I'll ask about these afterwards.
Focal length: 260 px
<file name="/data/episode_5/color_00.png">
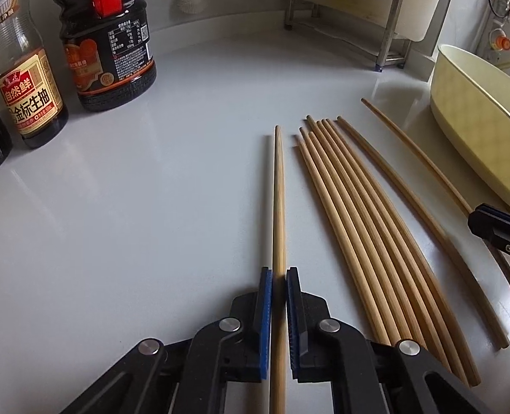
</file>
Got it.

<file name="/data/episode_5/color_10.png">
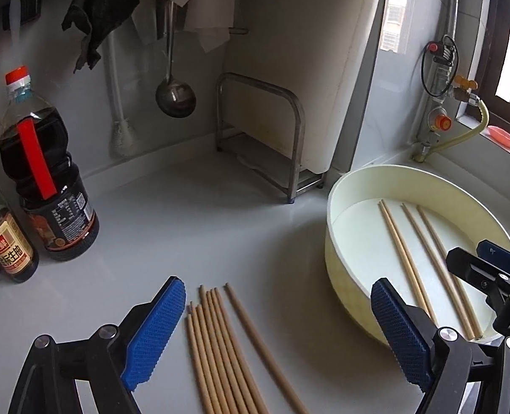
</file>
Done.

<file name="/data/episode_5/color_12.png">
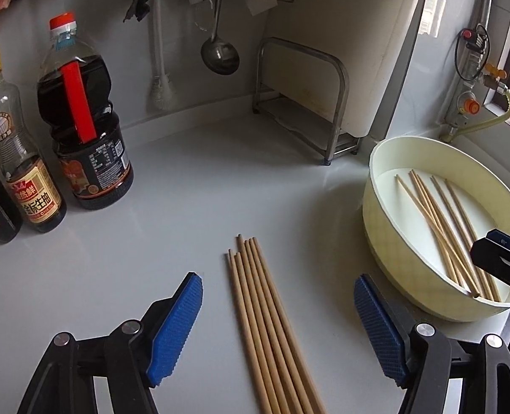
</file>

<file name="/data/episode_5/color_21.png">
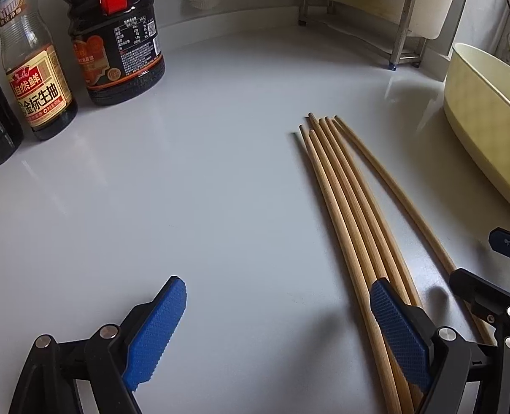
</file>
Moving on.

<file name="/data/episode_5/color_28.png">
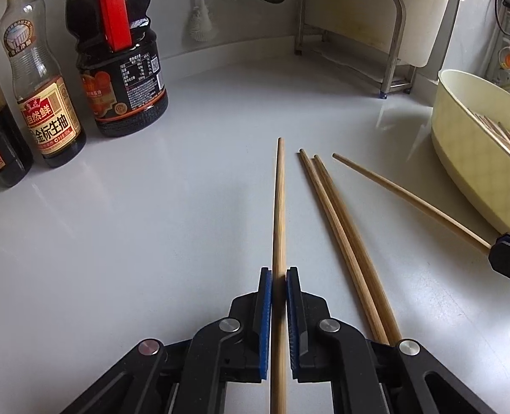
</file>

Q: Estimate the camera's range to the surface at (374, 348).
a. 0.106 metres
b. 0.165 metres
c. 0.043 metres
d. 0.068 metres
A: d
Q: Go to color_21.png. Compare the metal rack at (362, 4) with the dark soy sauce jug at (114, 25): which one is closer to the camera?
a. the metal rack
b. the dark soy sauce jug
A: b
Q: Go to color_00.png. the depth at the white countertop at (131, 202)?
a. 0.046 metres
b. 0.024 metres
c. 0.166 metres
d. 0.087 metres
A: c
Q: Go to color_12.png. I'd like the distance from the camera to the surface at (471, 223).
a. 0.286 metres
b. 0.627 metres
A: a
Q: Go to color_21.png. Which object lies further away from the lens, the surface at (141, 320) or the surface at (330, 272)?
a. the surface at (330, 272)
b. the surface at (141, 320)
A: a
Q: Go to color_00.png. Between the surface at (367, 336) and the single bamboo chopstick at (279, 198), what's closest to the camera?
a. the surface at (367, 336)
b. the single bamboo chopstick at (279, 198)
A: a
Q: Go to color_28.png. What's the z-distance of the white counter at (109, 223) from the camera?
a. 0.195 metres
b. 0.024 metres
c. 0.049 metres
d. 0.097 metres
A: a
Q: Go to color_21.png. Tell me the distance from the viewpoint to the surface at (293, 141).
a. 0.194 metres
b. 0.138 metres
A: a
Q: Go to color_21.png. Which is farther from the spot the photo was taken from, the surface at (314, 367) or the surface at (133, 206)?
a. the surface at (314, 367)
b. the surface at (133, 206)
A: b
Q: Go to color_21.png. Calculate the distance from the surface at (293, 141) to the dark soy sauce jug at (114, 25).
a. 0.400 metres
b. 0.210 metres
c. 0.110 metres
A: b
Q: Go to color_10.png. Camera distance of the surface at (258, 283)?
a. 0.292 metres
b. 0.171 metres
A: a
